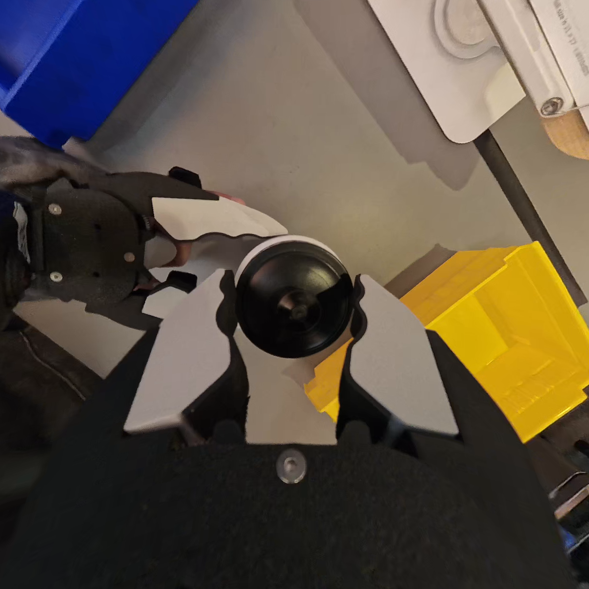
Q1. In this photo, does pixel [395, 64] lie less than 0.71 meters from the point the shot was taken from? Return a boolean.
A1. true

Q2. How much deeper does pixel [178, 157] sit in the image than pixel [278, 348]? In meters, please.
A2. 0.154 meters

Q3. Which one is more distant from the lens: pixel [583, 57] or pixel [12, 357]?
A3. pixel [12, 357]

Q4. From where this photo was taken, how far away is pixel [377, 36]? In meters, please.
A4. 0.279 meters

Q5. Estimate the distance between the camera and pixel [2, 58]. In meters, please.
A5. 0.254 meters

Q6. Let me check the distance from pixel [278, 348] to pixel [377, 36]. In meters, please.
A6. 0.367 meters

Q7. how far away is pixel [178, 157] from pixel [395, 64]
In meters, please.
A7. 0.276 meters

Q8. Taking depth into account, what's the distance between pixel [2, 58] and pixel [12, 357]? In meters, please.
A8. 0.351 meters

